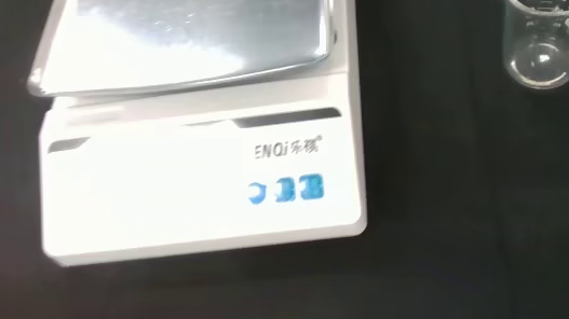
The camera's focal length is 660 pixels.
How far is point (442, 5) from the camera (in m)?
0.48
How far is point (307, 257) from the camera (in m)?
0.38
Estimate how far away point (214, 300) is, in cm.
37.4
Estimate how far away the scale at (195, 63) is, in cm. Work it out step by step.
True span ≈ 19.3 cm
Edges: (30, 89), (356, 61)
Span in pixels = √((356 - 30)² + (89 - 61)²) = 327 px
Depth = focal length × true span / span in pixels = 660 × 19.3 / 327 = 39.0 cm
